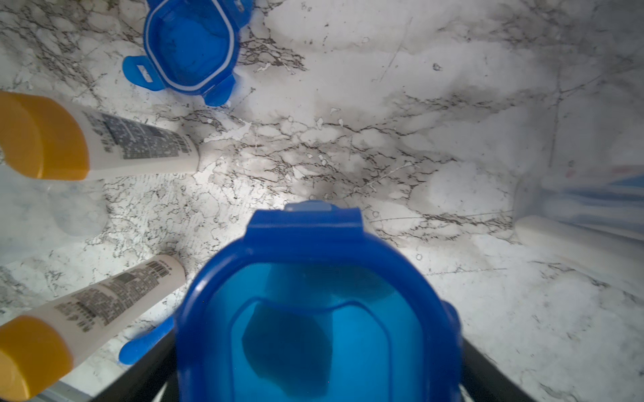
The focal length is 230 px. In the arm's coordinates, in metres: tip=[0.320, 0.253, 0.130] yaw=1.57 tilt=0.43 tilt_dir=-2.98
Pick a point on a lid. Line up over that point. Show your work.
Lid: at (48, 144)
Where the gripper would land: (324, 247)
Offset right in the picture ≈ -0.121 m
Offset up in the picture ≈ 0.071 m
Picture right, in the arm's axes = (cos(yaw), sin(yaw)) = (cos(1.57), sin(1.57)) = (0.001, 1.000)
Picture up, in the arm's axes = (-sin(yaw), cos(yaw)) = (-1.000, 0.001)
Move = offset right * picture right + offset up * picture up = -0.121 * (0.001, 1.000) + 0.071 * (-1.000, 0.001) = (-0.071, -0.121) m
Goal = tip + move = (0.320, 0.253) + (-0.071, -0.121) = (0.249, 0.132) m
Distance to move = sqrt((-0.071)^2 + (-0.121)^2) = 0.140 m
Lined up already (within 0.02 m)? 0.140 >= 0.02, so no
